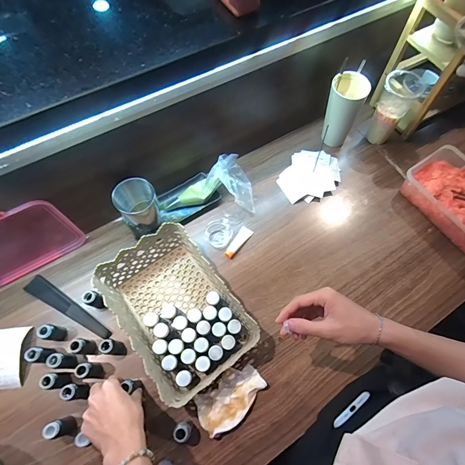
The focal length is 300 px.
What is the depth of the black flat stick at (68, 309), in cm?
62.4
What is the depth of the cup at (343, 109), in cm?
74.5
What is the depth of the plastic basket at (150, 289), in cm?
59.9
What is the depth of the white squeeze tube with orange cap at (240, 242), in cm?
69.7
